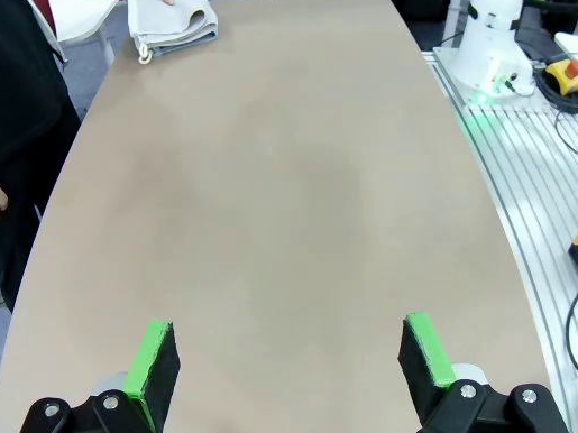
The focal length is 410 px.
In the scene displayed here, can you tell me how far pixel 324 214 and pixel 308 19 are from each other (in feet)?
1.684

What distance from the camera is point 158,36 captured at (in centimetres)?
70.5

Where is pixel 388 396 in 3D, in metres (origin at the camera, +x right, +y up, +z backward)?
(0.092, -0.166, -0.344)

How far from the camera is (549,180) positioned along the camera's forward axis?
682 millimetres

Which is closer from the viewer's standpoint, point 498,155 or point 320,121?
point 320,121

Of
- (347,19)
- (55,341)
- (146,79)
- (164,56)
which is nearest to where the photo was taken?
(55,341)

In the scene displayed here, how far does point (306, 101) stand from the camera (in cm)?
60.8

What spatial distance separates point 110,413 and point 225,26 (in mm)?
834

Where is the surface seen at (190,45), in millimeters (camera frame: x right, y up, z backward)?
(-196, 339, -744)

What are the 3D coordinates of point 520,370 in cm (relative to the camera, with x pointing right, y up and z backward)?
(23.3, -15.6, -34.4)

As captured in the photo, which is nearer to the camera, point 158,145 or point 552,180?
point 158,145

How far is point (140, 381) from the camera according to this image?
0.099 metres

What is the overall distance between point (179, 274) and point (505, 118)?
74.4cm

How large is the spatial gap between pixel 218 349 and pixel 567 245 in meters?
0.596

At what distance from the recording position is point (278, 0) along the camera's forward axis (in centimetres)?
85.5

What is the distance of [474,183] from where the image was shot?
0.496m

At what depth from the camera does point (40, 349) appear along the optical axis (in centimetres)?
37.9

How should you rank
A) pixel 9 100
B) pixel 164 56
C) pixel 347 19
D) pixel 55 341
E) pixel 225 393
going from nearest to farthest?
1. pixel 225 393
2. pixel 55 341
3. pixel 9 100
4. pixel 164 56
5. pixel 347 19

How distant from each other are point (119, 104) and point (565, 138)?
91.1 centimetres

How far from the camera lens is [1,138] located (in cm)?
54.9

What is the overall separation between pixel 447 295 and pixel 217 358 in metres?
0.244

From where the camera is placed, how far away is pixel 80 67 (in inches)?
94.73

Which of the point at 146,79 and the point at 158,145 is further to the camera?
the point at 146,79
